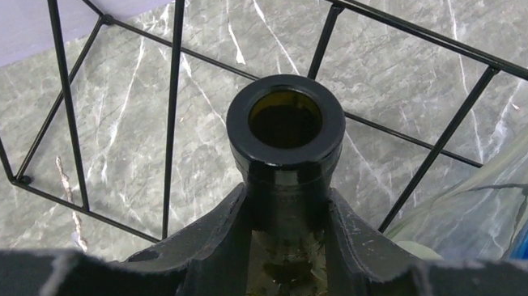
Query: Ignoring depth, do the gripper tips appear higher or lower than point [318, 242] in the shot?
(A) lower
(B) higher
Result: B
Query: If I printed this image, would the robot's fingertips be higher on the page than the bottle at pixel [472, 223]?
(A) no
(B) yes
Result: B
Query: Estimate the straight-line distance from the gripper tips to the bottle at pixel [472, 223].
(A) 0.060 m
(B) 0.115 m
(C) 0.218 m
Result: B
